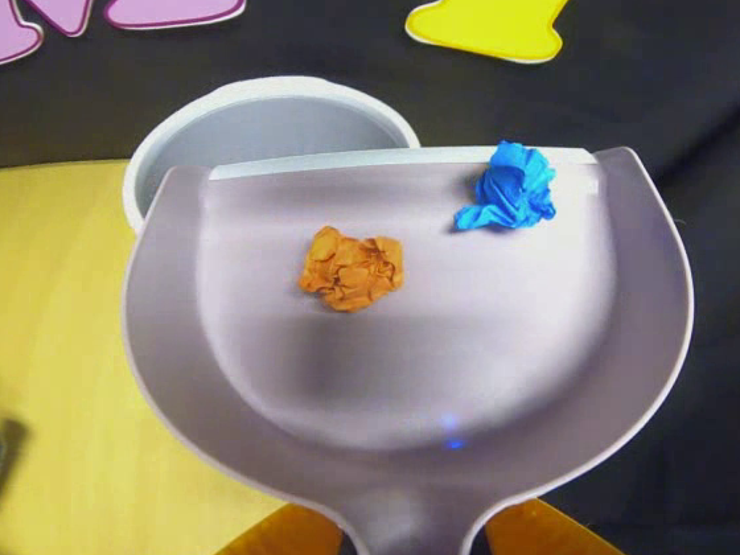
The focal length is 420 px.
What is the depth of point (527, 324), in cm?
16.3
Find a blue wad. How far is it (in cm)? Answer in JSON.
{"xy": [506, 188], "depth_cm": 16.6}
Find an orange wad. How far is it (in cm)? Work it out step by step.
Pixel: (353, 267)
Opposite edges: (303, 263), (403, 282)
Apparent size = √((403 − 303)² + (282 − 263)²) = 102 px
Actual size ≈ 4.1 cm
Depth = focal length × actual size ÷ apparent size = 420 × 4.1 ÷ 102 = 16.9 cm
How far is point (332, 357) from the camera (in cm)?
16.1
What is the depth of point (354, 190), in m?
0.175
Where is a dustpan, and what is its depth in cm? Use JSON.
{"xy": [410, 361], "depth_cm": 16.0}
